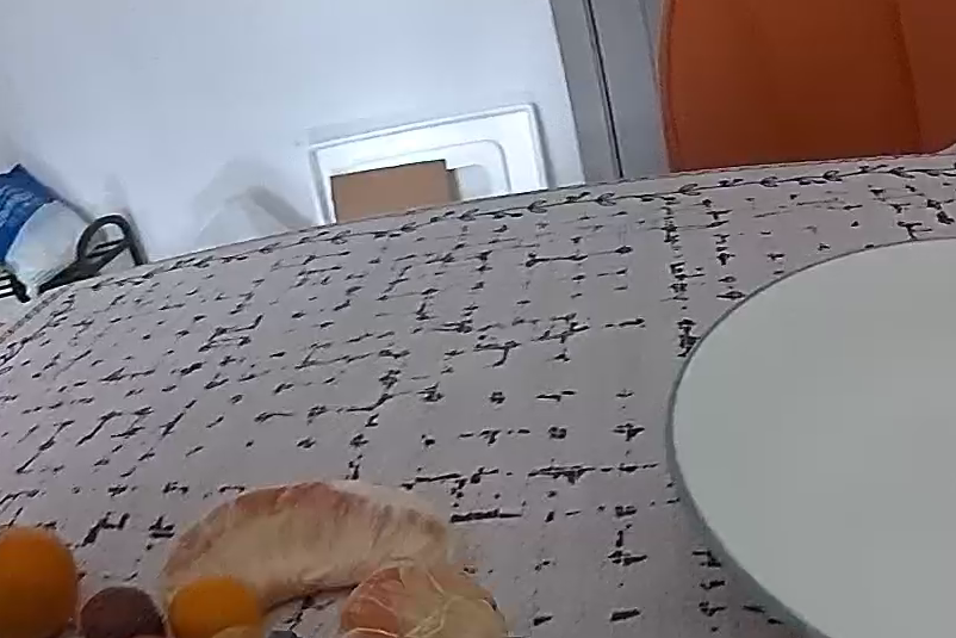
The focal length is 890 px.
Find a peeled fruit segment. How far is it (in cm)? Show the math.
Location: (308, 538)
Edges: (164, 570), (432, 510)
Size in the image = √((432 - 164)² + (570 - 510)²) = 275 px
Real size ≈ 8.0 cm
Depth = focal length × real size / size in the image = 890 × 8.0 / 275 = 25.9 cm
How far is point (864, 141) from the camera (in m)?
0.625
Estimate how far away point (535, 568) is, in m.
0.231
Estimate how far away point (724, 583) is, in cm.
20.7
